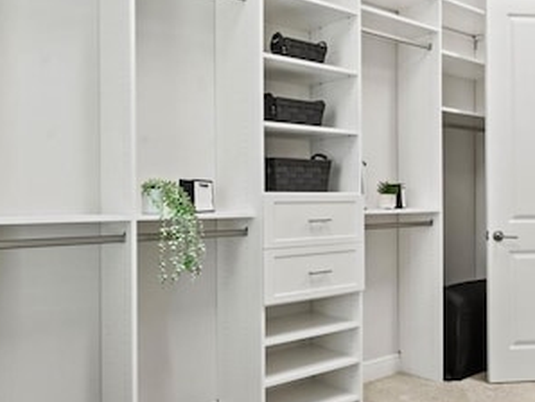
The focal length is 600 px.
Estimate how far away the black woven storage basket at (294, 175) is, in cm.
286.1
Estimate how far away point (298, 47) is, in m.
2.928
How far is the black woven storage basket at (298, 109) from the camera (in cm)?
290.1
